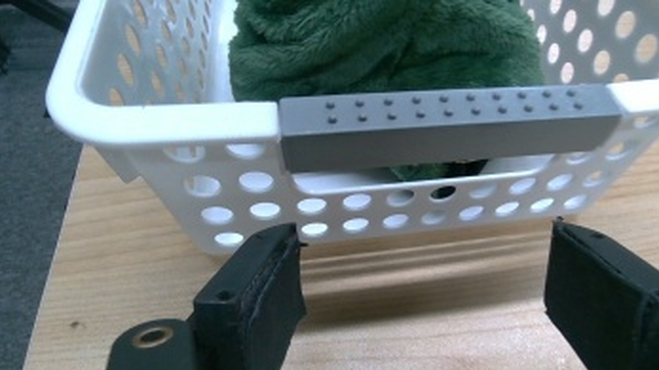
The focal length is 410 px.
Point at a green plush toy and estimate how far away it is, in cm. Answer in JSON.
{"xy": [312, 46], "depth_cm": 13.8}
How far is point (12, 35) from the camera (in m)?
1.11
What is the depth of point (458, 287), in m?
0.15
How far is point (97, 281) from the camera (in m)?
0.14
